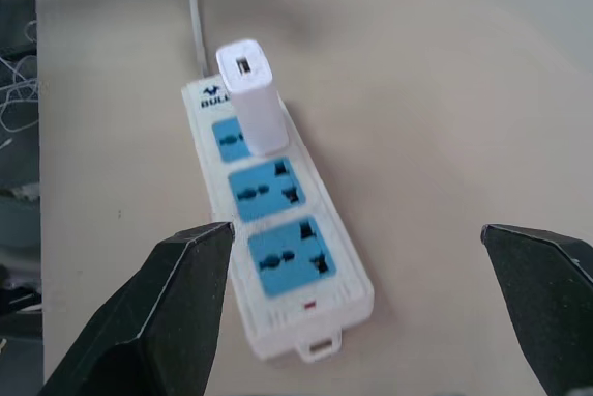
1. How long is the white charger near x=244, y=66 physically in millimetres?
58
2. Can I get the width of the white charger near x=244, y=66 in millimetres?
22
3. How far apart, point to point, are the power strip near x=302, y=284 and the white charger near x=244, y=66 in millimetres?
106
